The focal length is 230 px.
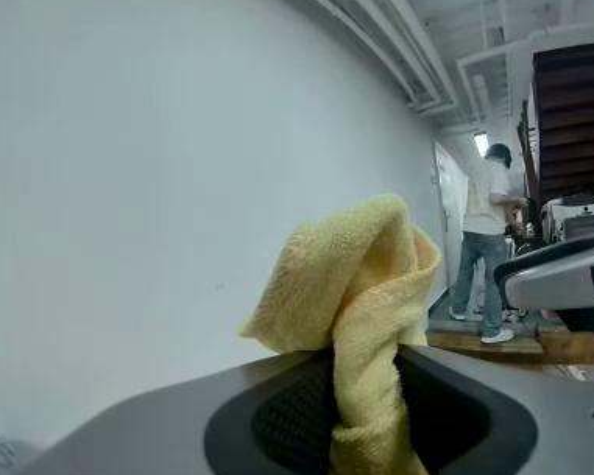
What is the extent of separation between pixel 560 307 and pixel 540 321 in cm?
207.4

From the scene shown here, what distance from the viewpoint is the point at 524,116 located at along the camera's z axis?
195.0 centimetres

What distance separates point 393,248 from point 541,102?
3094 millimetres

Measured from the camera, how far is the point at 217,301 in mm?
799

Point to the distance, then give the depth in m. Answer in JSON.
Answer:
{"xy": [488, 243], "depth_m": 1.340}

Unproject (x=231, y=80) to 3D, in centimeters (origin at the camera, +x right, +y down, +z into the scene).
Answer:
(-30.1, -63.7, 89.2)

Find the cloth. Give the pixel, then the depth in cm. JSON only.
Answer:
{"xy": [359, 363], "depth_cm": 9.0}

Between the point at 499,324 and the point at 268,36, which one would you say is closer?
the point at 268,36

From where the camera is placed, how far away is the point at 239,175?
2.954 ft

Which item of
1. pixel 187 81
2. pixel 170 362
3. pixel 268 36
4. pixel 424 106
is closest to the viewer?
pixel 170 362

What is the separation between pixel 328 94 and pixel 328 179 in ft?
1.872

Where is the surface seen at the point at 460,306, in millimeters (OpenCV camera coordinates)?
(1439, 651, 1739)

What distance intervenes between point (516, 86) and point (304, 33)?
8.243 feet

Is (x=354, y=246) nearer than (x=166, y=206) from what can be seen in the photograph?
Yes

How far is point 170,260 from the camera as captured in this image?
0.723 metres

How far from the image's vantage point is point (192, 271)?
0.761 m

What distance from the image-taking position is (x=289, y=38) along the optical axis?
3.649 feet

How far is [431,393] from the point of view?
68mm

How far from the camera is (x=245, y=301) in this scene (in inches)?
34.01
